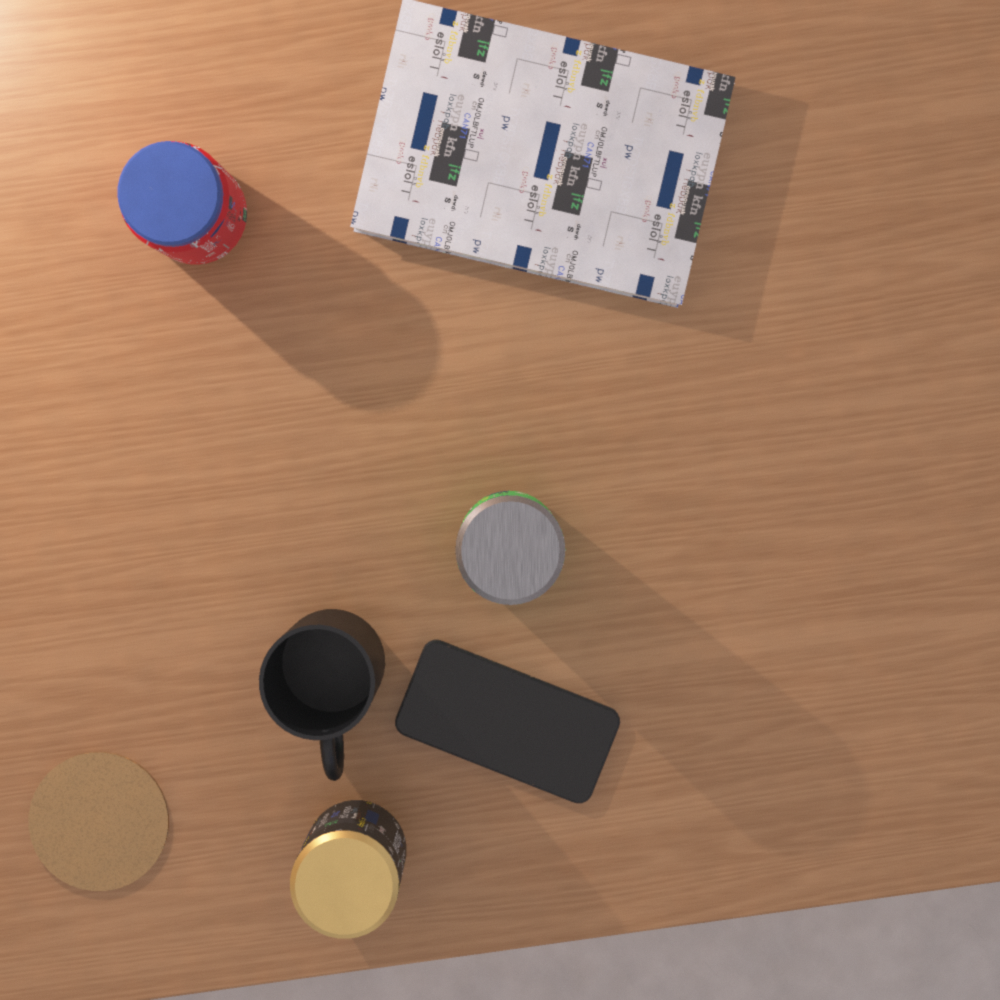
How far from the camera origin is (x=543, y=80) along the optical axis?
1.245 meters

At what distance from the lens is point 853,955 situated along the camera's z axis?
1.917 m

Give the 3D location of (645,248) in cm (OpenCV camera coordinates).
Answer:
(10.4, -18.0, 124.9)

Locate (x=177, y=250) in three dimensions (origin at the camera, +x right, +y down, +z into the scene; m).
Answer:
(-0.219, -0.169, 1.187)

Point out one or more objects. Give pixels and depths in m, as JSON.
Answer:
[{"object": "jar", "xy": [182, 202], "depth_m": 1.167}, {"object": "phone", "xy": [507, 721], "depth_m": 1.281}]

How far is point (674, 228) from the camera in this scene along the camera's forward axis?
1.248m

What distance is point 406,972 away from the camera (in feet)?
6.290

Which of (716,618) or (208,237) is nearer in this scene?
(208,237)

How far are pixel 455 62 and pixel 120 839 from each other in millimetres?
615

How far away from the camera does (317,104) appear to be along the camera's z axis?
1.273m

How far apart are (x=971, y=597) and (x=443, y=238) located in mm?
467

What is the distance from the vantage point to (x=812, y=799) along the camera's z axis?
129.2cm

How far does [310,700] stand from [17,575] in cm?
23.4

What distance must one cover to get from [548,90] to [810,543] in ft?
1.244

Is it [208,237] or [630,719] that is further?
[630,719]

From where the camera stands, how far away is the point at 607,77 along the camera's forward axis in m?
1.245

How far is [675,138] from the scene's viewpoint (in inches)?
49.06
